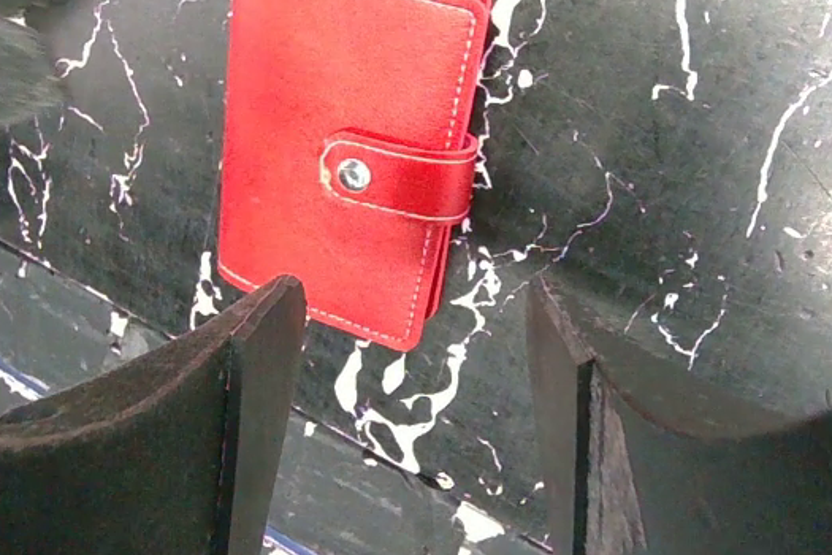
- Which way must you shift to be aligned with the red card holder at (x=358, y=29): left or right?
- Left
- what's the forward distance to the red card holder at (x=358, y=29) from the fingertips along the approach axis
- About 67 millimeters
